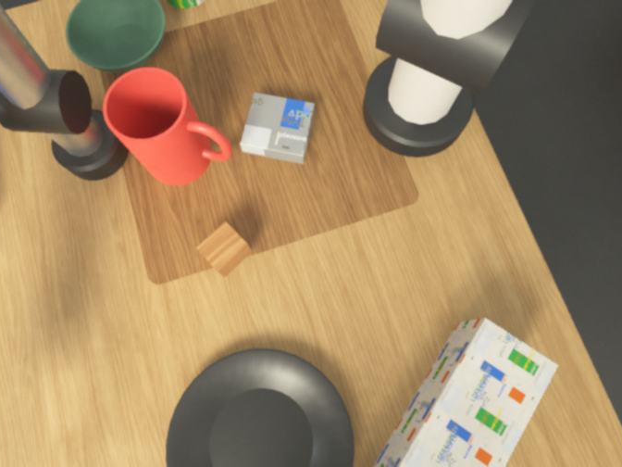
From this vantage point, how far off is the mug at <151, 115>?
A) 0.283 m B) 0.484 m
B
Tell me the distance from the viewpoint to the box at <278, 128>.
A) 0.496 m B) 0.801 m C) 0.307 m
A
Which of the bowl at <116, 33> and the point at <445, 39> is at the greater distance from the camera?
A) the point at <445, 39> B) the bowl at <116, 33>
B
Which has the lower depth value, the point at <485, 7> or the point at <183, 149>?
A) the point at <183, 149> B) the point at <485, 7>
B
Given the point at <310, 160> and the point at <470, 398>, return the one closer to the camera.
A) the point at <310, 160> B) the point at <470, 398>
B
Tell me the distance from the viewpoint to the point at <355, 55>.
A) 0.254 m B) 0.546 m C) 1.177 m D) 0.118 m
B
